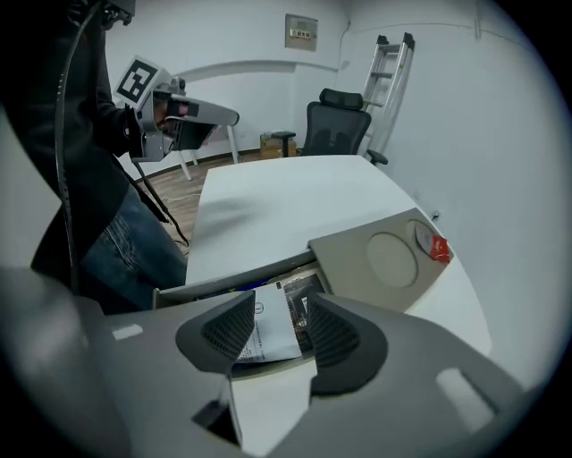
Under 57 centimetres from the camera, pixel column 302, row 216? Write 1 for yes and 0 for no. 1
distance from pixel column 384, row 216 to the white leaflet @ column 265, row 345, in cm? Somewhere around 34.3 centimetres.
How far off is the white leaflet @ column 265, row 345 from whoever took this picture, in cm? Roughly 11.1 centimetres from the viewpoint.
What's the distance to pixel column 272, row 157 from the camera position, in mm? The camera is 2080 millimetres from pixel column 272, row 157.
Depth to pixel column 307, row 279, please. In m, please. Close to 0.166 metres.
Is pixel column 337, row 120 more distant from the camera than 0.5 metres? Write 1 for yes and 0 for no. 1
